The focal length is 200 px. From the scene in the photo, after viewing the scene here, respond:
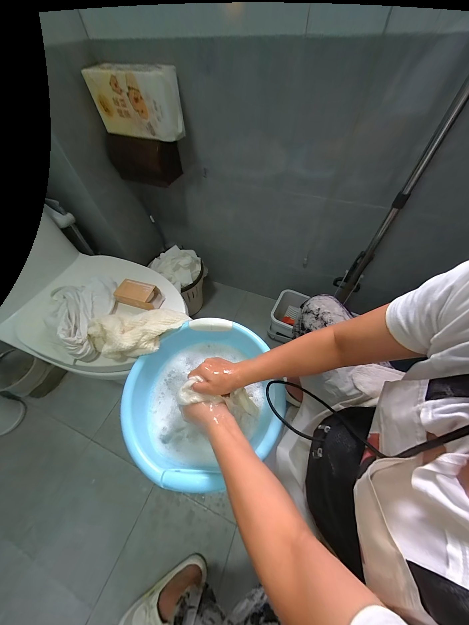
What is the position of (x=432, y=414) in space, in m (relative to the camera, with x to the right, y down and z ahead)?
(0.184, 0.095, 0.189)

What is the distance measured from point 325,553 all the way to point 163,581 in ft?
2.217

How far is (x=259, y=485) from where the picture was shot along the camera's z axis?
27.8 cm

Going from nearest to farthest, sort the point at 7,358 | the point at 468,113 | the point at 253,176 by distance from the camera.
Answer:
the point at 468,113 < the point at 7,358 < the point at 253,176

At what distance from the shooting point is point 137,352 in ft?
1.569

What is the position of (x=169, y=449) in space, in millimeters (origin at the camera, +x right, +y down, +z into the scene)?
(-138, 290, 430)

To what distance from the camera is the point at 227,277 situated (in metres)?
1.153

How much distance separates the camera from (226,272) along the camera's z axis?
3.703ft

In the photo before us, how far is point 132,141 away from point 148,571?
130.8 centimetres

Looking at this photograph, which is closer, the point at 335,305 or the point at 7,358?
the point at 335,305

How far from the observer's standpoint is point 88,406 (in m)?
0.854

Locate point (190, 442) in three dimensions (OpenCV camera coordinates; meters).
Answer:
(-0.098, 0.289, 0.454)

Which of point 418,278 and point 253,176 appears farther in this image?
point 253,176

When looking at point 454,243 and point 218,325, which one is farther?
point 454,243

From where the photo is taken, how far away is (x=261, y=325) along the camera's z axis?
3.525ft

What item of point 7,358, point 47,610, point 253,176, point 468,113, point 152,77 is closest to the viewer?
point 468,113

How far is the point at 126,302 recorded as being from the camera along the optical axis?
1.886 ft

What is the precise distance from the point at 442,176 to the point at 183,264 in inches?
31.32

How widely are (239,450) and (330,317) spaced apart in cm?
35.1

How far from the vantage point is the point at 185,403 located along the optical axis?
396 millimetres

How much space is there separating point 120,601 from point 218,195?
1303 mm

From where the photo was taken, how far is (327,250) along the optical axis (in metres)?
0.792

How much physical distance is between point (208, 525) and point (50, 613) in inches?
17.59
